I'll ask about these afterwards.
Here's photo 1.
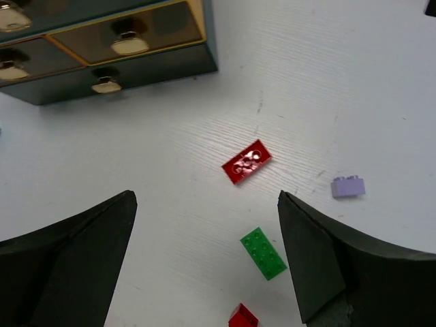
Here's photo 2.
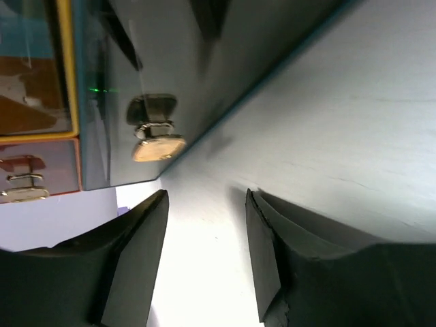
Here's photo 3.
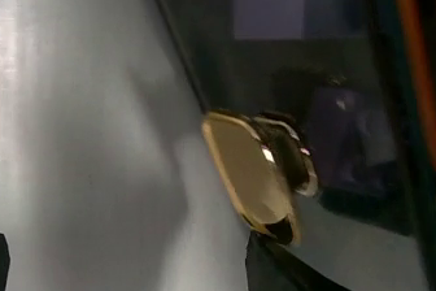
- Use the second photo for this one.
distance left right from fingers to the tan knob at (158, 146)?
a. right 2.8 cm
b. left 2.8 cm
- b
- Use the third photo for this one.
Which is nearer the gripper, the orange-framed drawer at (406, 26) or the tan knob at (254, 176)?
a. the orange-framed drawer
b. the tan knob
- b
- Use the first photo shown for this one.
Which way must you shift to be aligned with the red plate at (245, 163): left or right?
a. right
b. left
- a
